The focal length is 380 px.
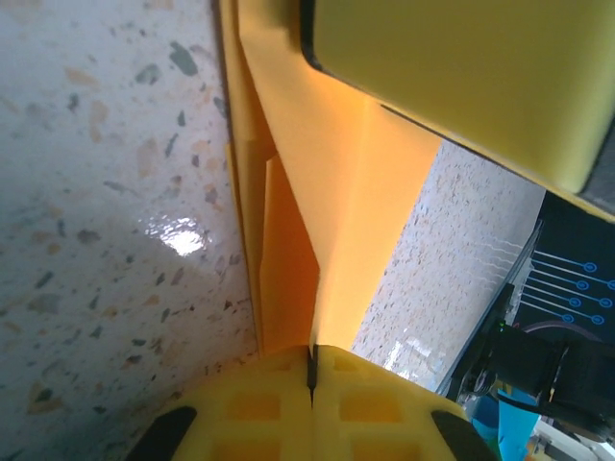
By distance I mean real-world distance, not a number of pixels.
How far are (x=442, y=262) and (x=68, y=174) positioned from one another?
0.186 m

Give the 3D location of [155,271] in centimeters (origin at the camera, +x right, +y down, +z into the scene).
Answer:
(-2.5, 0.7, 6.0)

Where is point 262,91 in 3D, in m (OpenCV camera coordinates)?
(-0.007, -0.023, 0.063)

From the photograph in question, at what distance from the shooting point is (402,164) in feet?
0.392

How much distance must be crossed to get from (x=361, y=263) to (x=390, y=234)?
0.060 ft

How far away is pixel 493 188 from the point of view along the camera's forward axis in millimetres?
246

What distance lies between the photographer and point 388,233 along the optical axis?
129mm

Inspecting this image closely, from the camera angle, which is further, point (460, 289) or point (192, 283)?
point (460, 289)

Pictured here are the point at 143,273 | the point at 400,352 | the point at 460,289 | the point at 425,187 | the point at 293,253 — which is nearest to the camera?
the point at 143,273

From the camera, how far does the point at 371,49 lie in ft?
0.160

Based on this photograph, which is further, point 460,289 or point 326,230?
point 460,289

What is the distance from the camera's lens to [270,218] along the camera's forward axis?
0.251 ft

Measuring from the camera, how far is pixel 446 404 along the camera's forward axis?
0.064m

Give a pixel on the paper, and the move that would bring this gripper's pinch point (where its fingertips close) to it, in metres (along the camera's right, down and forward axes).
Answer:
(336, 193), offset (0.006, -0.043, -0.003)

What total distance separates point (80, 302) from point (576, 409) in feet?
1.464

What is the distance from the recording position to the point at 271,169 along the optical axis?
7.2 cm

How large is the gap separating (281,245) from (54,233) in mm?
44

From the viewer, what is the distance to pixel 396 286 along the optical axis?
0.507 ft
